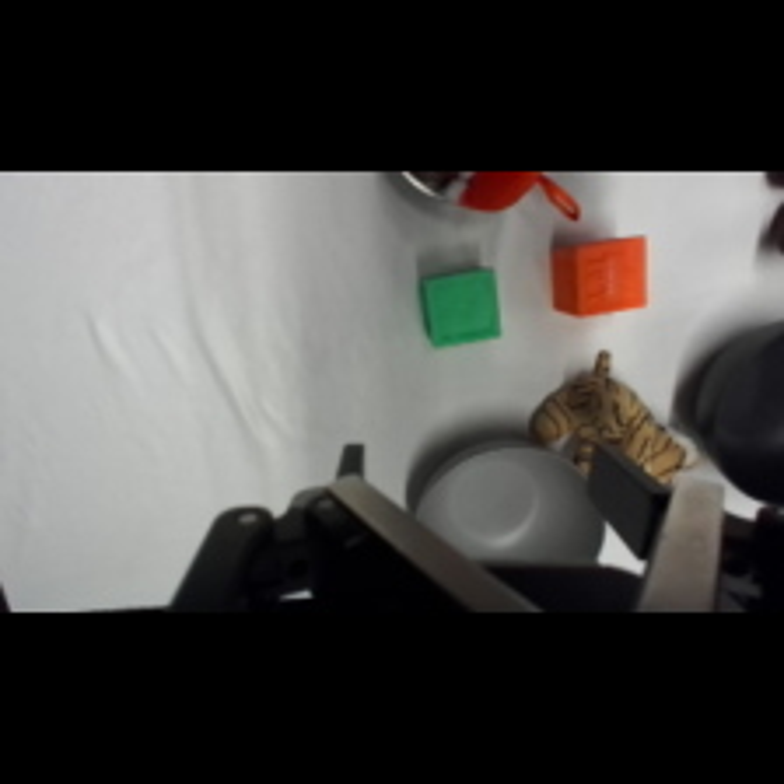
how wide would u say the green block is
Report lengths in mm. roughly 58 mm
How much distance separates the camera from the green block (mm)? roughly 334 mm
